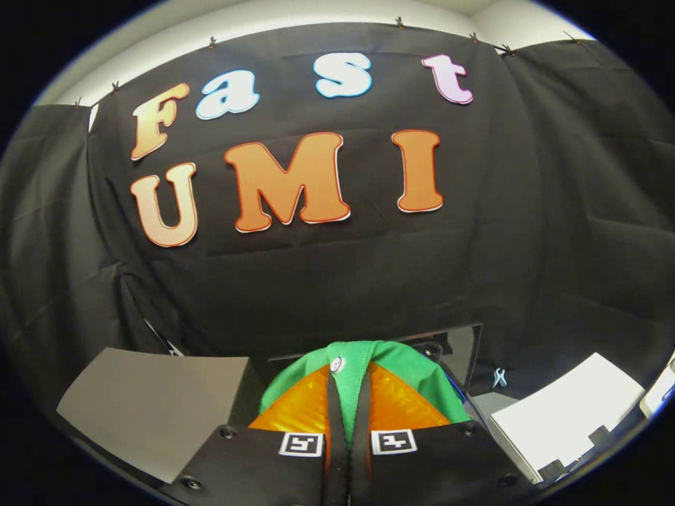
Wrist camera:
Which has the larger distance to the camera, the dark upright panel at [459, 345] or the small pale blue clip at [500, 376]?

The small pale blue clip

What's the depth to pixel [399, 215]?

Around 0.826 m

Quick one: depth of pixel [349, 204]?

Around 0.812 m

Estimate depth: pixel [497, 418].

Around 0.372 m

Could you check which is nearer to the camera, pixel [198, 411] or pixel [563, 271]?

Pixel [198, 411]

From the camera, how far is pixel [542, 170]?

Around 0.732 m

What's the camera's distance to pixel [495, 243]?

Around 0.847 m

